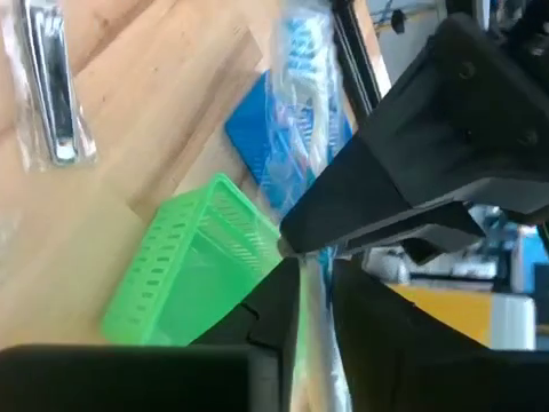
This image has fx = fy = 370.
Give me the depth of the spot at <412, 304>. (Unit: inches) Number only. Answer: 2.9
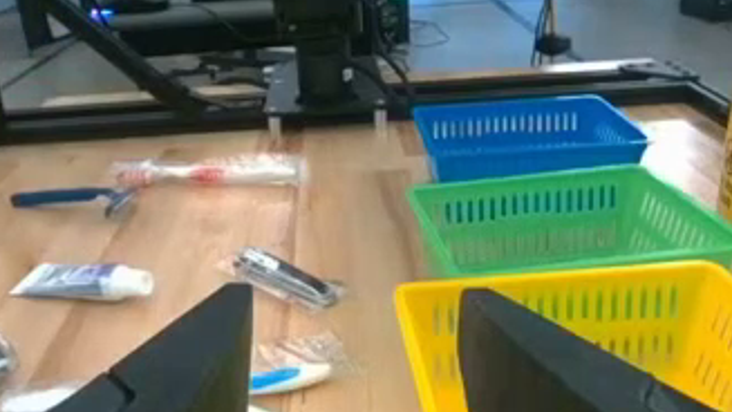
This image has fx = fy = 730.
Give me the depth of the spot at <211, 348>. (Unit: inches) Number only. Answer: 3.2
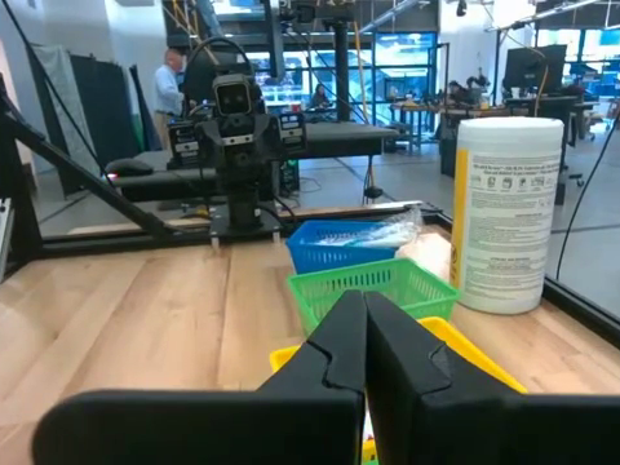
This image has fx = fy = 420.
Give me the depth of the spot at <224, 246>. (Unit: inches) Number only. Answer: 29.0
